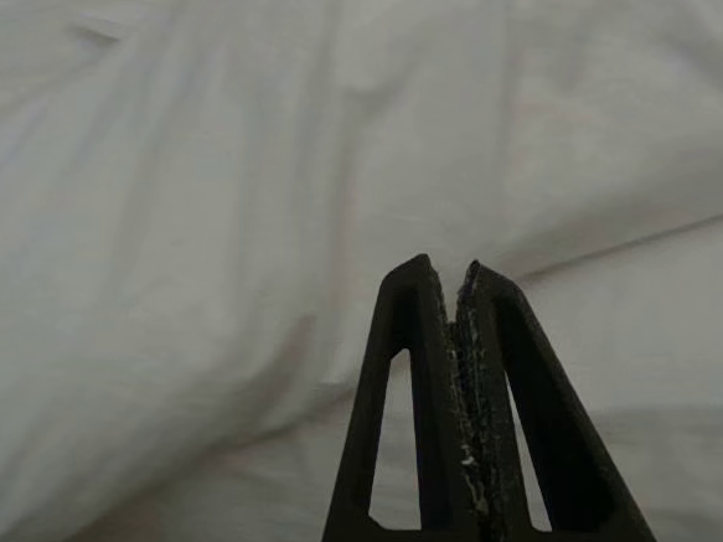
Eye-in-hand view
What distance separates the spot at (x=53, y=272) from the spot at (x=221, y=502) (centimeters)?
17.0 centimeters
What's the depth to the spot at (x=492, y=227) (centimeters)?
39.0 centimeters
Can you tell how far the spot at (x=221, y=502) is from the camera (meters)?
0.471 meters
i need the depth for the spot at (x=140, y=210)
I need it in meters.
0.404 meters
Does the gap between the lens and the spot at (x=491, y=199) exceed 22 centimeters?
Yes
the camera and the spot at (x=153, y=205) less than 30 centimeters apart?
No
